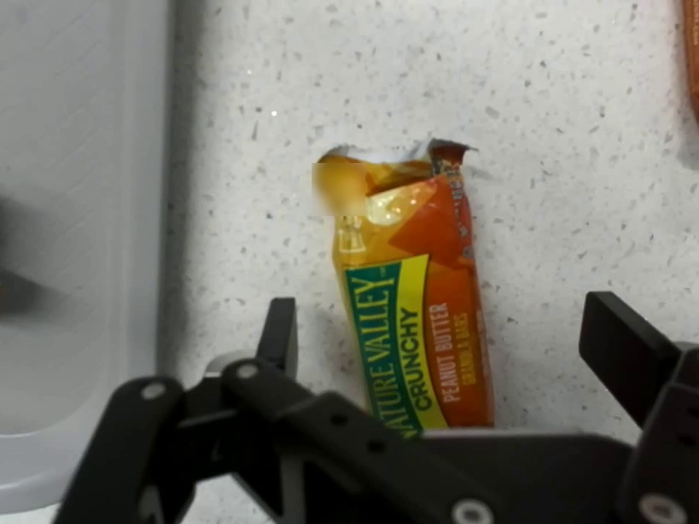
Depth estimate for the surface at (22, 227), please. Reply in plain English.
Roughly 6.5 in from the viewpoint.
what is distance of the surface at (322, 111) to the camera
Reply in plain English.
About 6.4 in from the camera.
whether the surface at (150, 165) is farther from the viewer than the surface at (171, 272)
no
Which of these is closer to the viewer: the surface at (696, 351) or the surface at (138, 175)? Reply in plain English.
The closer one is the surface at (696, 351).
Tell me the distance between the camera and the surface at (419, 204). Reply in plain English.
The camera is 5.9 in from the surface at (419, 204).
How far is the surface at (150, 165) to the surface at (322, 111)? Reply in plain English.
Just about 2.1 in.
